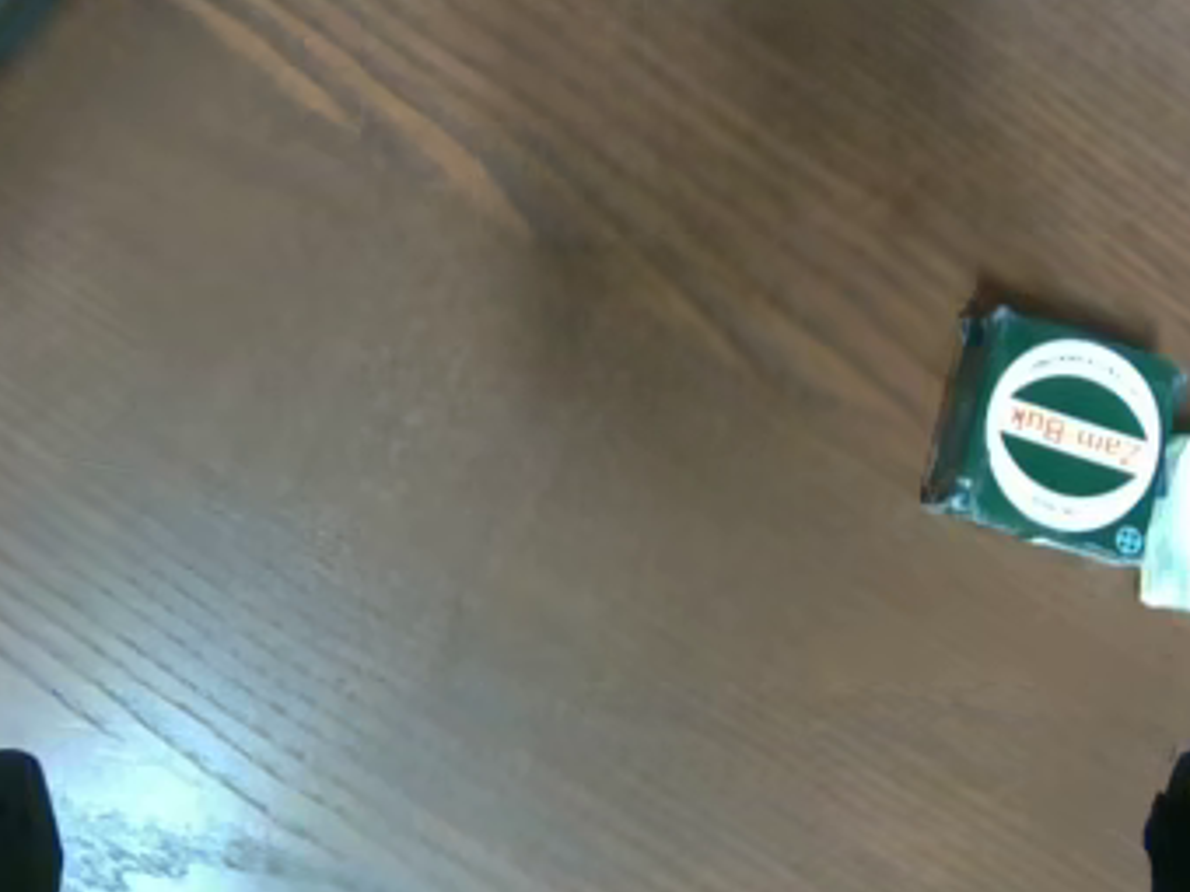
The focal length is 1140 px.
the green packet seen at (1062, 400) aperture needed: 6.4 cm
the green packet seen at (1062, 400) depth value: 33.0 cm
